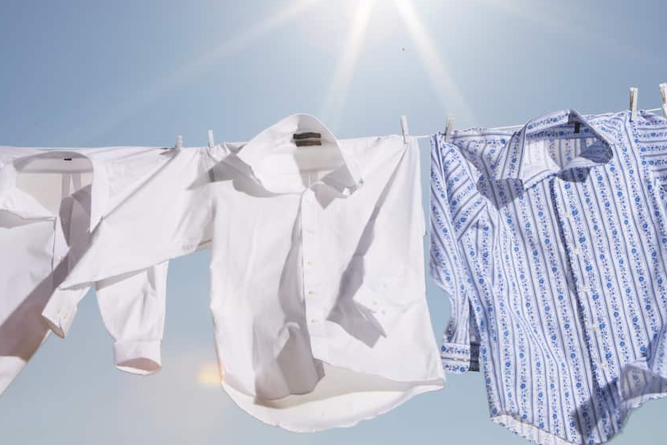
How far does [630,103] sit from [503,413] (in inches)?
50.1

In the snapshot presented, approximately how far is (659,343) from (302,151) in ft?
4.77

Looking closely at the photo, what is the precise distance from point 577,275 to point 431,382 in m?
0.68

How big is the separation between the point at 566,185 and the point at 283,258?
1090 millimetres

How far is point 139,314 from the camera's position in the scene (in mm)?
3026

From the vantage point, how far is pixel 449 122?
321cm

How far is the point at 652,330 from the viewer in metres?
3.01

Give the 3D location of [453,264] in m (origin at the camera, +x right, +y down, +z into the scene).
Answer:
(0.42, 0.15, 2.94)

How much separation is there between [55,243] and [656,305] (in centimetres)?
220

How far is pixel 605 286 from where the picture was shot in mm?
3053

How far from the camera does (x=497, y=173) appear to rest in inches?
124

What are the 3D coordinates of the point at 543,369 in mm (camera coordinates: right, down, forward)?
(734, 515, 2984)

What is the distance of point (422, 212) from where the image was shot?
3067mm

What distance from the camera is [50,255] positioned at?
3.07m

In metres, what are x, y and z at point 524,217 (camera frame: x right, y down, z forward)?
(0.71, -0.02, 3.14)

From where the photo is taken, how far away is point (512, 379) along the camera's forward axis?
2.94 m

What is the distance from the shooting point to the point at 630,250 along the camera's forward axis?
10.0 ft

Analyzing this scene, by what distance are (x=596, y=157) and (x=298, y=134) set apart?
1.13 m
